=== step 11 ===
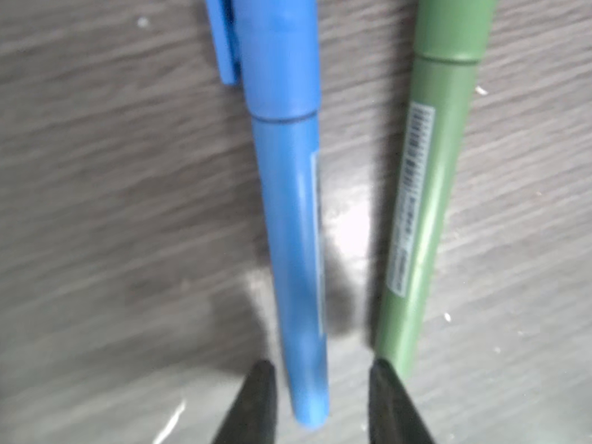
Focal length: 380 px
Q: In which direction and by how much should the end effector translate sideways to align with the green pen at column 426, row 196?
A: 2.3 centimetres right
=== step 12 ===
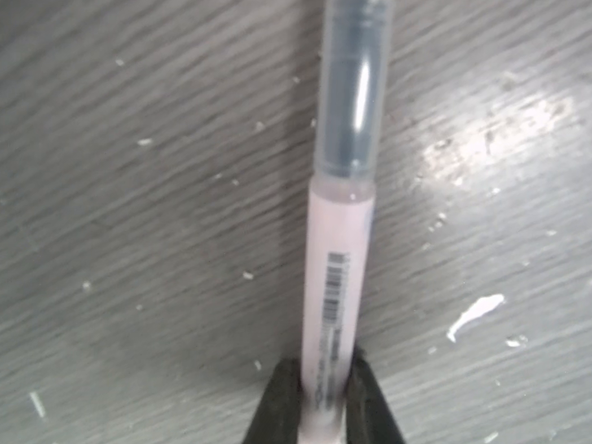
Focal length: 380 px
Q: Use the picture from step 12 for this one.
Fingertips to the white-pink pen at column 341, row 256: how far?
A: roughly 4.3 centimetres
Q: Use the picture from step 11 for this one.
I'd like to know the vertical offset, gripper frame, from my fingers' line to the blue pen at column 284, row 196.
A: 5.2 centimetres up
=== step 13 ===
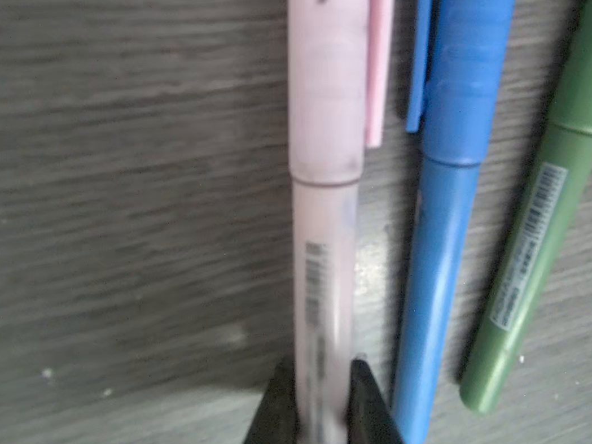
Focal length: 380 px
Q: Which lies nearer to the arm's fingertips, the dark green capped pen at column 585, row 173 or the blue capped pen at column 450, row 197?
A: the blue capped pen
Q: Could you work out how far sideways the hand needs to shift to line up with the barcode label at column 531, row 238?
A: 5.3 centimetres right
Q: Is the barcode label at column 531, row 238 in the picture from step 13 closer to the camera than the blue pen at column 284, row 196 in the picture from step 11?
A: no
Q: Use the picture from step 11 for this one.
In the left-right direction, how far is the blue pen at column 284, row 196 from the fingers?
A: 0.6 centimetres left
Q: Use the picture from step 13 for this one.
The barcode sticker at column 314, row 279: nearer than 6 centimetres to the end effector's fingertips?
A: yes
